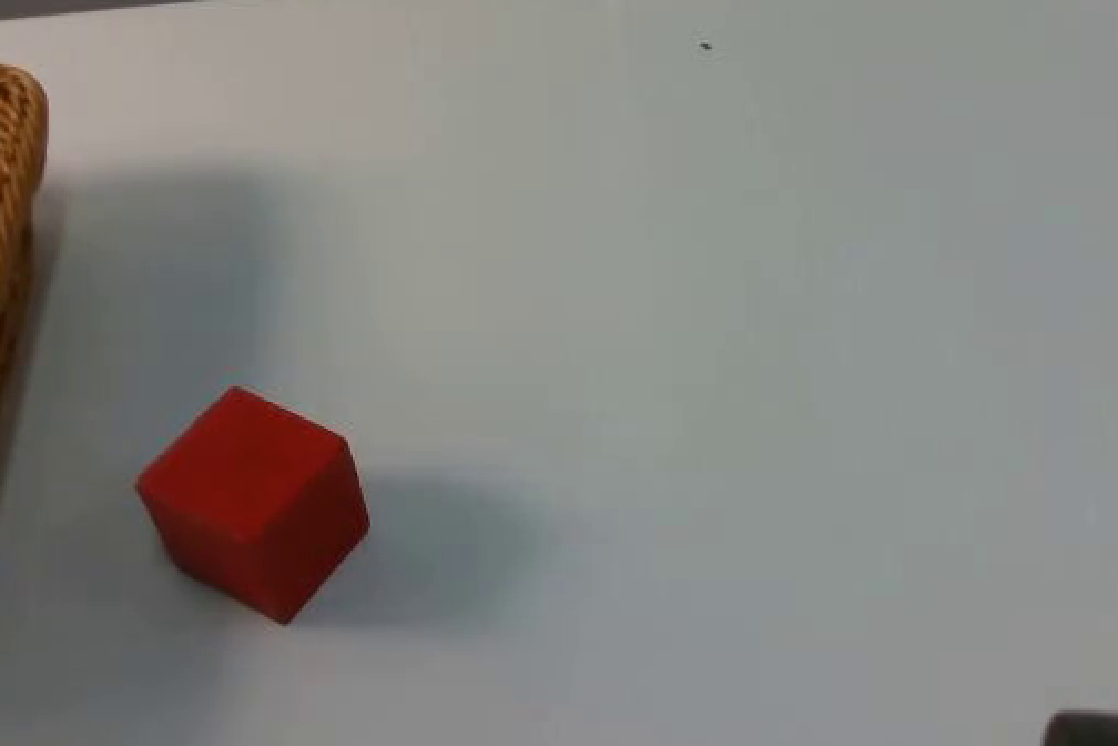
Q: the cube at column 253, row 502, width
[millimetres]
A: 69 millimetres.
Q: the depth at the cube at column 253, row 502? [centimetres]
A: 43.2 centimetres.
